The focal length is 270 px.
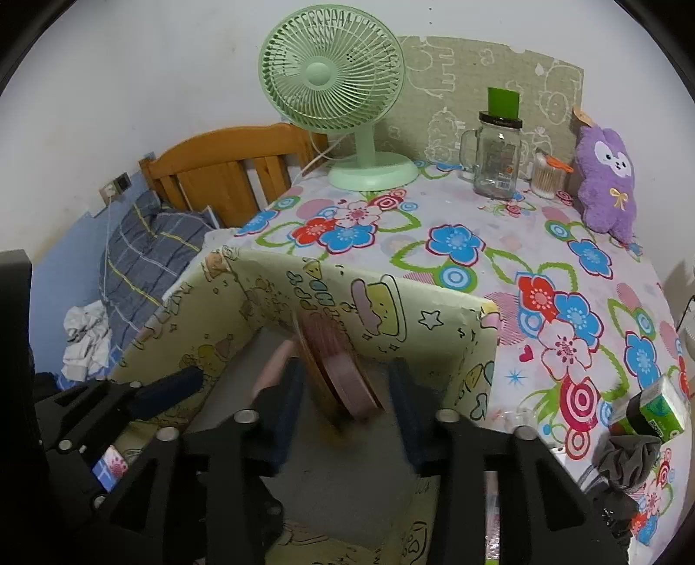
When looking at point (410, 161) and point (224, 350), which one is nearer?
point (224, 350)

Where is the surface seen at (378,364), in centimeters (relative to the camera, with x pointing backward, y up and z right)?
(-18.6, -4.8, 2.4)

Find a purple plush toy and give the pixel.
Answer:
[607, 174]

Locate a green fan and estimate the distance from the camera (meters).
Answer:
(334, 70), 0.248 meters

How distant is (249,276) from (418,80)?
496 mm

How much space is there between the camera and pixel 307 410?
0.606ft

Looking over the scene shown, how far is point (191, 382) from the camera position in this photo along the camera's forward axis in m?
0.138

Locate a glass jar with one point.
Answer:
(497, 157)

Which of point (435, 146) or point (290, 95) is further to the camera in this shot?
point (435, 146)

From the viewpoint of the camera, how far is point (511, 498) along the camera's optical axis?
0.047 m

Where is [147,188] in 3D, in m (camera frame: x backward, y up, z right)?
(-0.920, 0.512, -0.928)

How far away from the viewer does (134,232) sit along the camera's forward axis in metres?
0.791

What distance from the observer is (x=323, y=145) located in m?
0.559

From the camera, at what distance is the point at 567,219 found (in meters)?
0.313

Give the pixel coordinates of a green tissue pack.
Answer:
(655, 407)

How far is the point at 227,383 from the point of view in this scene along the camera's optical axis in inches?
7.99

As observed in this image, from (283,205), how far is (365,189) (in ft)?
0.465

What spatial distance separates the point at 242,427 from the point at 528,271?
1.018ft

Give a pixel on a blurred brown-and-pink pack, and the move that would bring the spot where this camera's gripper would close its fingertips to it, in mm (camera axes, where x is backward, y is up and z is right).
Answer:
(336, 365), offset (-7, 1, -5)

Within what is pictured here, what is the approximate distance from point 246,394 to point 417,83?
0.576 meters

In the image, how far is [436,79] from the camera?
36.2 centimetres

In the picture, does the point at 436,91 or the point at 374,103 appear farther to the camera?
the point at 436,91
